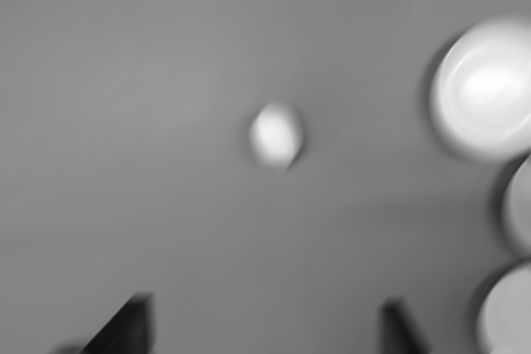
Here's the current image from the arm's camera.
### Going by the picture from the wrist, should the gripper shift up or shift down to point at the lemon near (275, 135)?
up

